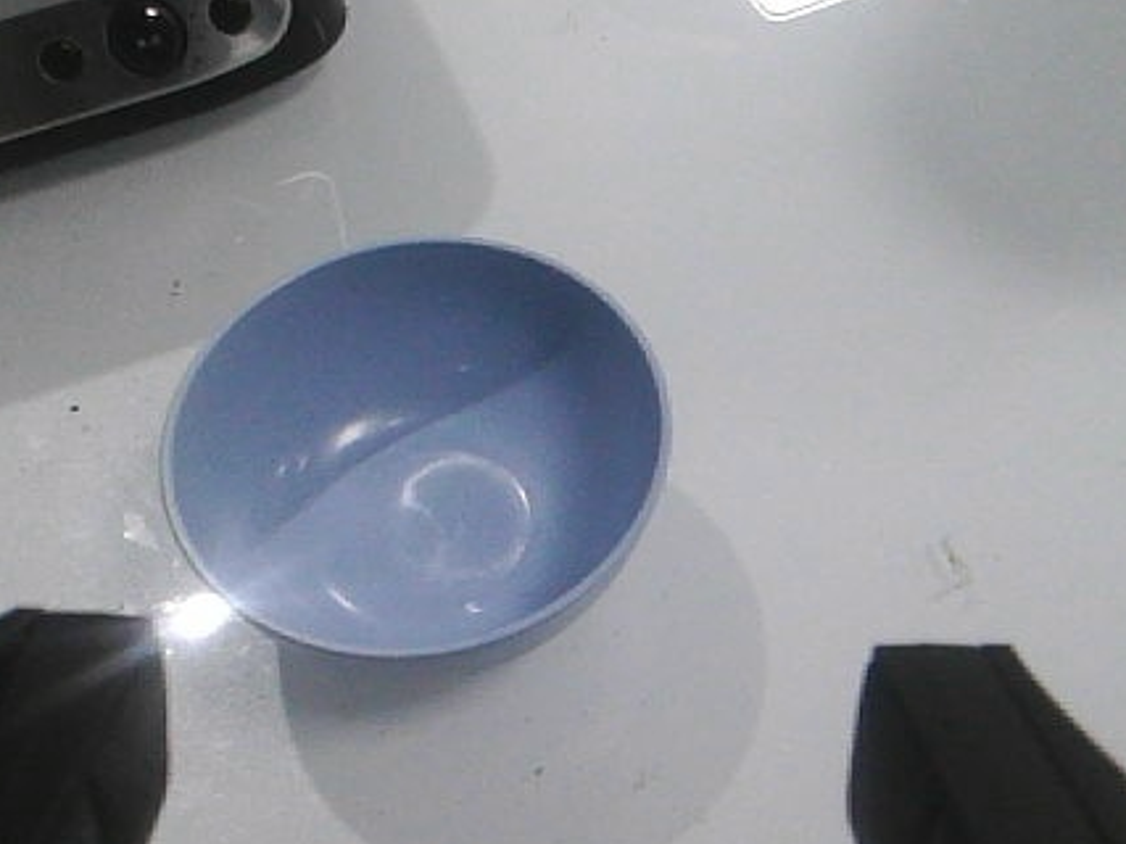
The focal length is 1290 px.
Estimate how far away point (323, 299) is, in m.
0.379
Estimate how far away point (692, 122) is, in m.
0.478
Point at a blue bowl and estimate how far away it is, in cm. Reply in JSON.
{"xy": [415, 447], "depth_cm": 39.5}
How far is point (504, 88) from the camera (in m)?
0.496
